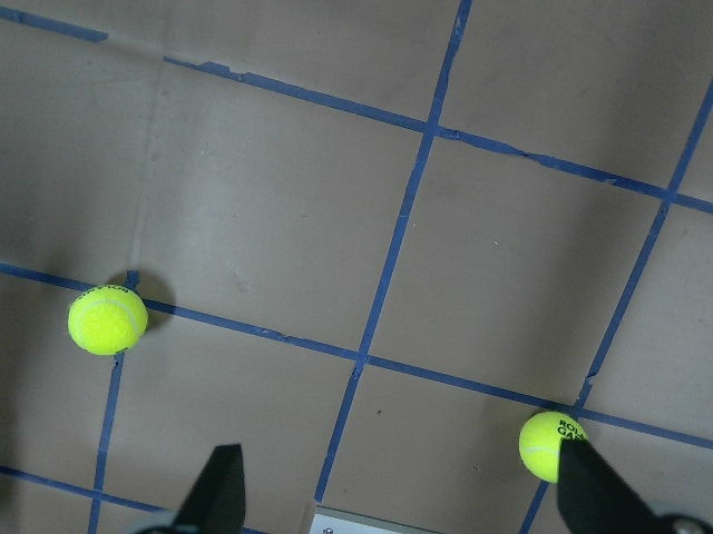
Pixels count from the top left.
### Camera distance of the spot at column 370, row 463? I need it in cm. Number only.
57.5

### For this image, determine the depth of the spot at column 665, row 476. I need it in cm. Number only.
57.5

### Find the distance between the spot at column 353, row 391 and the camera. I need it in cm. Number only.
55.2

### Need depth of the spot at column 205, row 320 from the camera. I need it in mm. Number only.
533

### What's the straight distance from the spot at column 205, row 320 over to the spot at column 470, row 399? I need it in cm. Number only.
29.2

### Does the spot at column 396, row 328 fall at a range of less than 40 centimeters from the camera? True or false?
False

